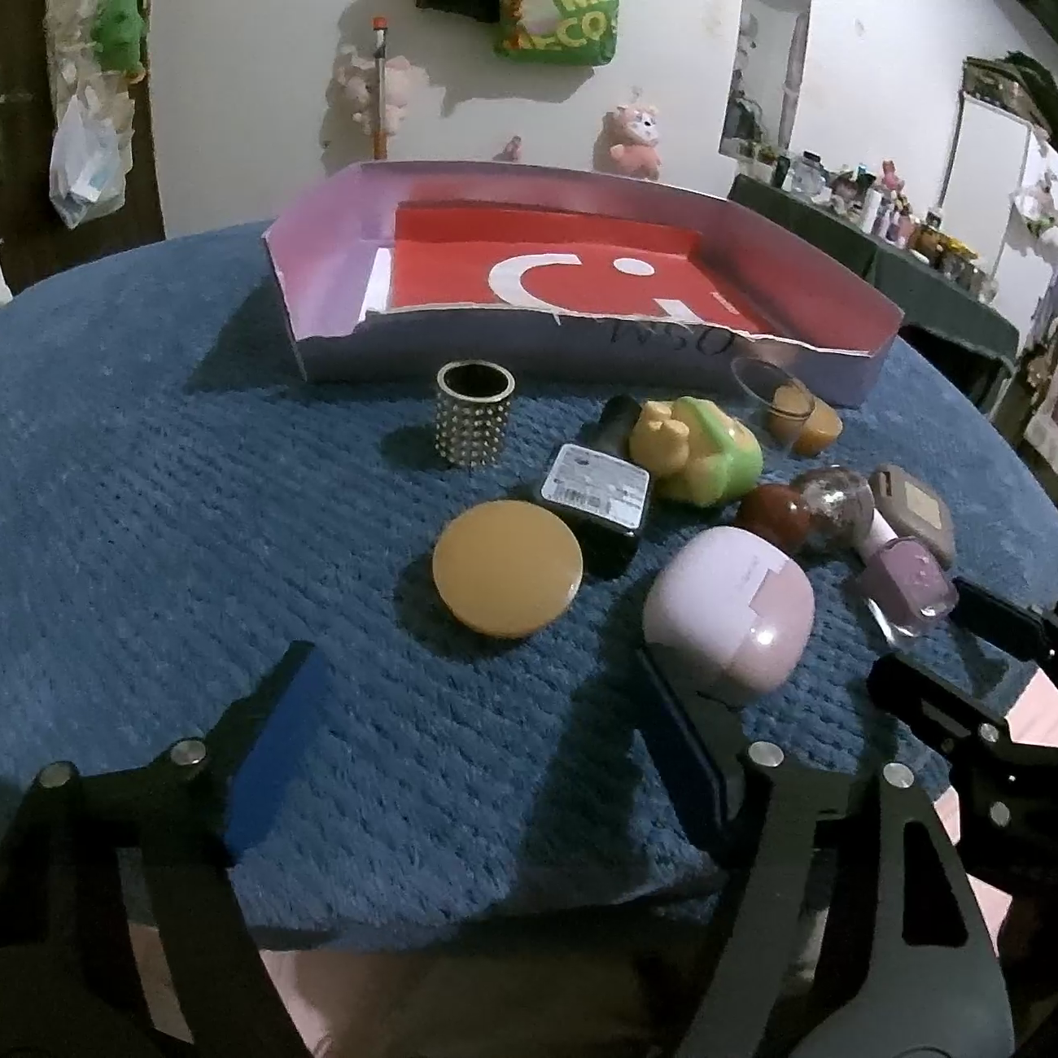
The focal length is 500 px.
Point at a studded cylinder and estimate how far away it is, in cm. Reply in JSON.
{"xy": [475, 412], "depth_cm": 15.5}
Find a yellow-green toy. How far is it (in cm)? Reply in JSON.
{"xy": [699, 448], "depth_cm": 14.5}
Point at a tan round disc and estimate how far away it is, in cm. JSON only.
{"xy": [508, 566], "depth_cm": 12.5}
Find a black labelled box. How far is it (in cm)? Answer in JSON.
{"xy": [597, 493], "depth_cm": 14.1}
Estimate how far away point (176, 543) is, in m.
0.144
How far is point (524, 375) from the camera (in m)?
0.209
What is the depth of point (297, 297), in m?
0.197
